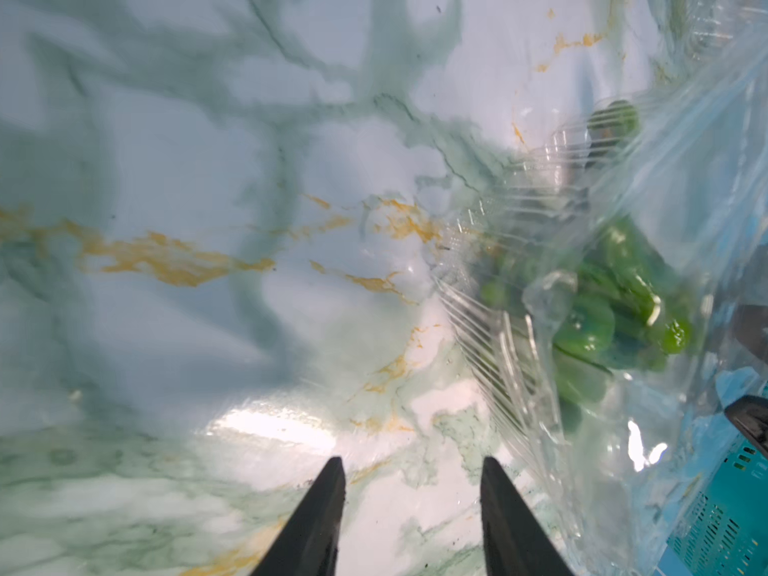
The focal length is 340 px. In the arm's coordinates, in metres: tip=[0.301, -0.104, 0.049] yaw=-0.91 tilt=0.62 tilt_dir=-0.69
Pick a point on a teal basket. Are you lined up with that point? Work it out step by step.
Teal basket: pixel (730, 538)
Going straight down, the gripper lands at: (346, 402)
Gap right in the picture ≈ 0.355 m
Gap up in the picture ≈ -0.257 m
Picture right, in the arm's axes = (cos(yaw), sin(yaw)) = (cos(-0.91), sin(-0.91)) = (0.614, -0.790)
Picture up, in the arm's axes = (-sin(yaw), cos(yaw)) = (0.790, 0.614)
Move = gap right * picture right + gap up * picture up = 0.355 * (0.614, -0.790) + (-0.257) * (0.790, 0.614) = (0.015, -0.438) m
New position = tip + move = (0.301, -0.104) + (0.015, -0.438) = (0.316, -0.542) m
Length of the move = sqrt(0.015^2 + (-0.438)^2) = 0.438 m
Lined up (within 0.02 m)? 0.438 >= 0.02, so no
